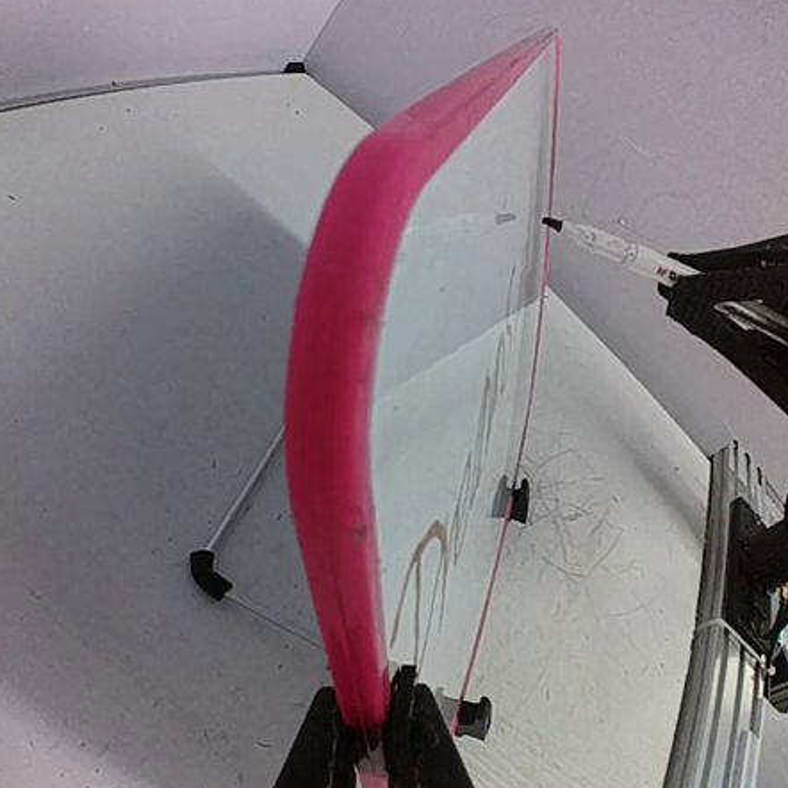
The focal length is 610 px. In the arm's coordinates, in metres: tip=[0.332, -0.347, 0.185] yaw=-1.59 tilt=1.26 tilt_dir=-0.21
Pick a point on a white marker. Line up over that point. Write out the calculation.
White marker: pixel (637, 257)
Going straight down, the gripper lands at: (154, 782)
Offset right in the picture: about 0.084 m
Offset up in the picture: about 0.150 m
Picture right, in the arm's axes = (cos(yaw), sin(yaw)) = (cos(-1.59), sin(-1.59)) = (-0.019, -1.000)
Picture up, in the arm's axes = (-sin(yaw), cos(yaw)) = (1.000, -0.019)
Move = offset right * picture right + offset up * picture up = 0.084 * (-0.019, -1.000) + 0.150 * (1.000, -0.019) = (0.148, -0.087) m
Goal = tip + move = (0.332, -0.347) + (0.148, -0.087) = (0.480, -0.434) m
Distance to move = sqrt(0.148^2 + (-0.087)^2) = 0.172 m
Already lined up (within 0.02 m)? 0.172 >= 0.02, so no
